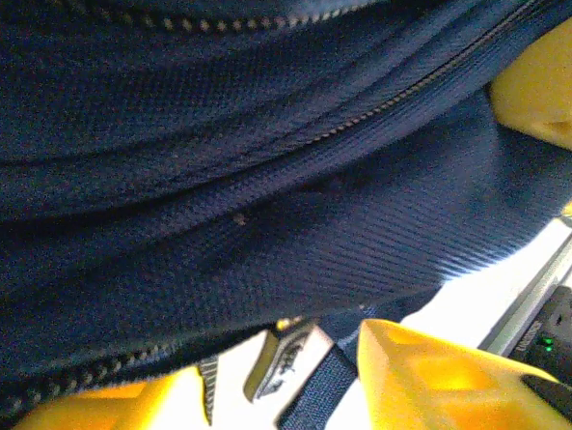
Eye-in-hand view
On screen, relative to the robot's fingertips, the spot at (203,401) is lower.
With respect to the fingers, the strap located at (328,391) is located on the right.
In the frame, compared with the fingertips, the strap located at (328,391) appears lower.
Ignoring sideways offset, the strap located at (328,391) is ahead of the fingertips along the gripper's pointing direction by 48 mm.
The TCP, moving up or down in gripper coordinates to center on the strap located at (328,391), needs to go 87 mm down.
